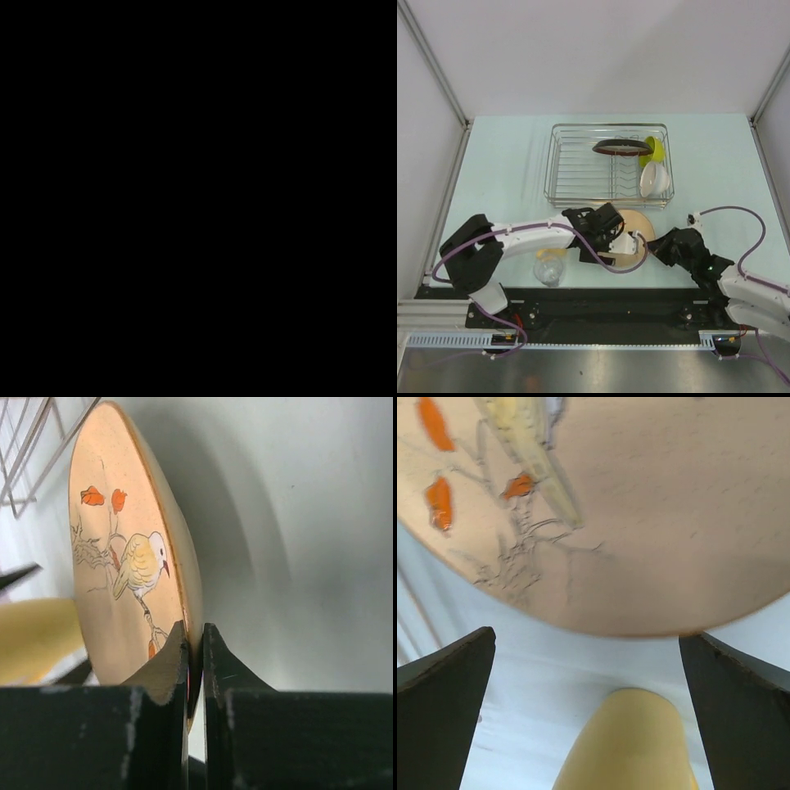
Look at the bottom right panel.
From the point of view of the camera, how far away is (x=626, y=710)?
0.645ft

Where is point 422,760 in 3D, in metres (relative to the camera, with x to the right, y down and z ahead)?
(-0.048, 0.048, 0.090)

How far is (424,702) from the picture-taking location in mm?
91

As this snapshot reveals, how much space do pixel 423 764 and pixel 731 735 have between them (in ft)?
0.294

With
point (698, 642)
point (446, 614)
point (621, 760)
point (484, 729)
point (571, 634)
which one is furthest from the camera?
point (484, 729)

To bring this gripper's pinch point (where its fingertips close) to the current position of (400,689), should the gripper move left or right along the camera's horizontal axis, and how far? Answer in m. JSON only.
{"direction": "left", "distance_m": 0.044}

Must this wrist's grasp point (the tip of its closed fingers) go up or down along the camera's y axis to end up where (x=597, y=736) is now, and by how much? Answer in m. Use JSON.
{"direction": "down", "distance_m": 0.065}

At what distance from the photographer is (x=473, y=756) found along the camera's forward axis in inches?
14.72

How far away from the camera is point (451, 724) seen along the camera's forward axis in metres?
0.107

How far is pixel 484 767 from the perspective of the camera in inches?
15.16

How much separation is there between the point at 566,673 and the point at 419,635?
0.126 metres

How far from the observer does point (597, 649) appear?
193 mm

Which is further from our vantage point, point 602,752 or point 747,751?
point 602,752

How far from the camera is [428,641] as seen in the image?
0.836 feet

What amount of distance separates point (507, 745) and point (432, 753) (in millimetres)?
258

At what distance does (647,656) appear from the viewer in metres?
0.184

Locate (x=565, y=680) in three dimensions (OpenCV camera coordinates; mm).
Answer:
(-20, 61, 226)

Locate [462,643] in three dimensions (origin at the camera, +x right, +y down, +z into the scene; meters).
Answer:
(-0.051, 0.019, 0.123)

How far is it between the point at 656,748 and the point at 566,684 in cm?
7.7

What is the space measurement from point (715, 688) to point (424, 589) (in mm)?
193

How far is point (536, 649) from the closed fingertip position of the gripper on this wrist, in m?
0.075

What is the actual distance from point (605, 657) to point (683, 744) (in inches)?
2.83

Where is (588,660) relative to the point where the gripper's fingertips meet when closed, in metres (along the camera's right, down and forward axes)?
(0.002, 0.025, 0.054)

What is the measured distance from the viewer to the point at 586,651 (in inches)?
7.82

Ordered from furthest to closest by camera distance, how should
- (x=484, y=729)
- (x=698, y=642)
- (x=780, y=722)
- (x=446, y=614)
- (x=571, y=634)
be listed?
(x=484, y=729) → (x=446, y=614) → (x=571, y=634) → (x=698, y=642) → (x=780, y=722)

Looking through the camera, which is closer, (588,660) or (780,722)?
(780,722)

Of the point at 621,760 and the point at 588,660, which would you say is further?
the point at 588,660
